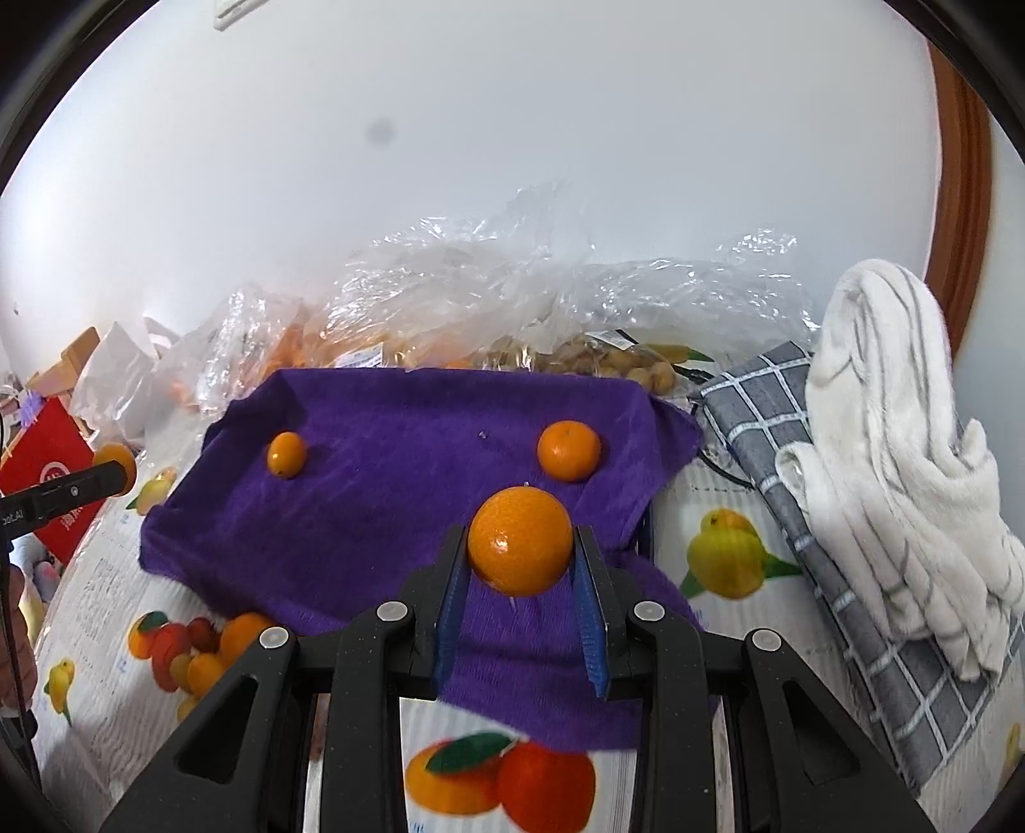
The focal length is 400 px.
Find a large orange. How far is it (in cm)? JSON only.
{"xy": [521, 533], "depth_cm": 10.2}
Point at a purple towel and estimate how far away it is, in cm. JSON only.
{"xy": [407, 452], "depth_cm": 28.0}
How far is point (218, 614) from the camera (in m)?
0.180
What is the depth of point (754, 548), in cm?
20.1
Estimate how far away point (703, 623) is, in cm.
17.2
